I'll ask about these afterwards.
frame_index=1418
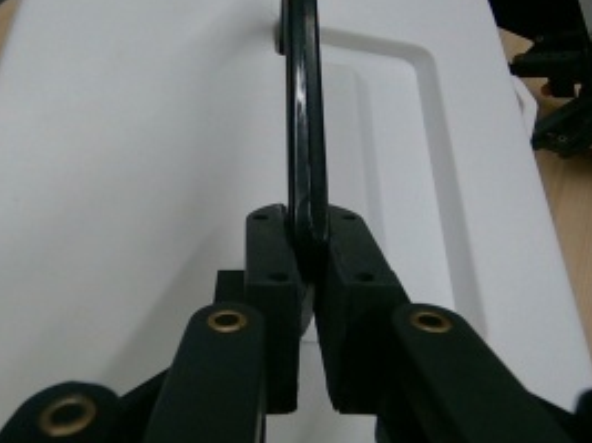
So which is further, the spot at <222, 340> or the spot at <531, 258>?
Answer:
The spot at <531, 258>.
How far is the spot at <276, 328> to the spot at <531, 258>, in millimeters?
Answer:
Around 102 mm.
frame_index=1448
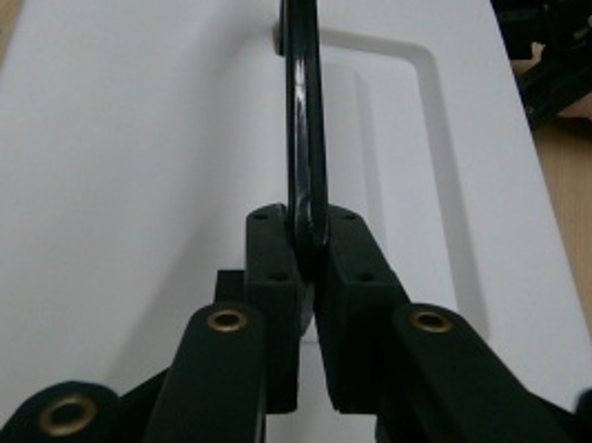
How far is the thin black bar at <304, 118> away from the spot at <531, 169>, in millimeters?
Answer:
Around 111 mm.
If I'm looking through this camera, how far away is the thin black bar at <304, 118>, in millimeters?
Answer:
Around 96 mm.
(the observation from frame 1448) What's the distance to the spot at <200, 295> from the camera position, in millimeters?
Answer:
Around 106 mm.
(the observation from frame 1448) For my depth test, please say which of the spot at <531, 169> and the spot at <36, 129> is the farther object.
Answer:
The spot at <531, 169>.
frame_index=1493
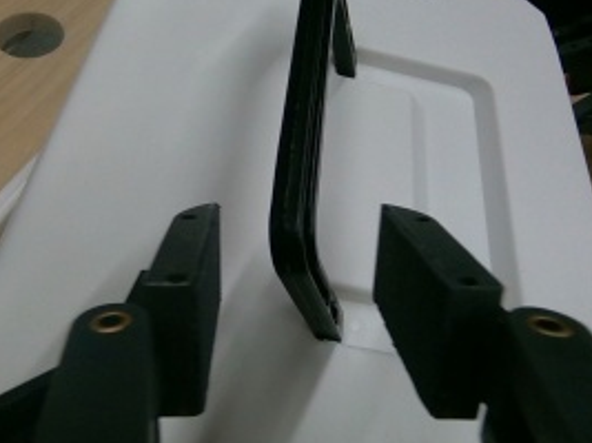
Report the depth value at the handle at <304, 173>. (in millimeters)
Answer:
Around 84 mm.
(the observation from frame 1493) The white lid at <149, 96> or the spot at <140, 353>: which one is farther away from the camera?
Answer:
The white lid at <149, 96>.
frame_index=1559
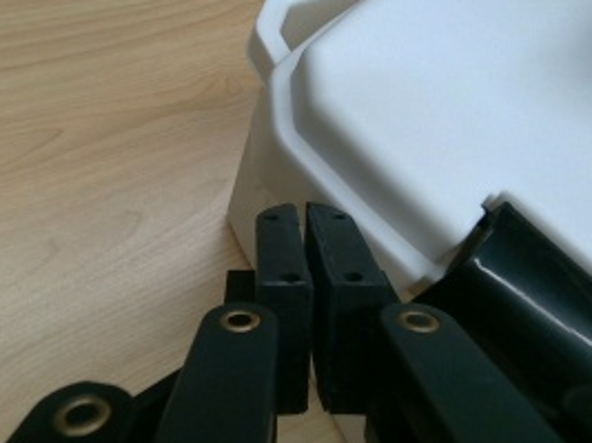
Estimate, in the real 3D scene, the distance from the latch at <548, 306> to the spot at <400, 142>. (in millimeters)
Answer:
Around 44 mm.
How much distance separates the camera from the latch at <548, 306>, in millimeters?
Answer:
Around 83 mm.
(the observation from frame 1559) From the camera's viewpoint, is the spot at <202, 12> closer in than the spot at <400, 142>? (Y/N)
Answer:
N.
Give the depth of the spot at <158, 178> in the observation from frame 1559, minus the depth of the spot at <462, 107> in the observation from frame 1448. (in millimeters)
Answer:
76 mm.
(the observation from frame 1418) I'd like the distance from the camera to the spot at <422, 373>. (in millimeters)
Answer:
Around 62 mm.
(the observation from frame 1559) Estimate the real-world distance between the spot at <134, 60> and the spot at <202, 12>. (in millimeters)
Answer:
Around 66 mm.
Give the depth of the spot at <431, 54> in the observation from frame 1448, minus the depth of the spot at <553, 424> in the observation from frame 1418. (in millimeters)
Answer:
132 mm.
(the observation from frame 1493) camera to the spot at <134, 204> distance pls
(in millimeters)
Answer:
Around 127 mm.
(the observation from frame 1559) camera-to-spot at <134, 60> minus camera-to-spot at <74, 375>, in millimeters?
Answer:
Around 84 mm.
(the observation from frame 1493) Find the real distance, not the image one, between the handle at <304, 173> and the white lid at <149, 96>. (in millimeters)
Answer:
Around 95 mm.
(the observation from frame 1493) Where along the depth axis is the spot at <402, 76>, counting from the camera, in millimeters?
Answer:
Around 199 mm.
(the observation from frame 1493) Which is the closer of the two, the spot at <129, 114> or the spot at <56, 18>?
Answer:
The spot at <129, 114>.
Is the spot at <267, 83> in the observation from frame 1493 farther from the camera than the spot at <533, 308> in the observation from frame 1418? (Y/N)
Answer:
Y.
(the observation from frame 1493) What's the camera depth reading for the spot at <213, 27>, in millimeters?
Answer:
Around 176 mm.
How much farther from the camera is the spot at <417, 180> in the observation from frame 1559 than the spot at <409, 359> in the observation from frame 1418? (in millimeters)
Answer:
39 mm.
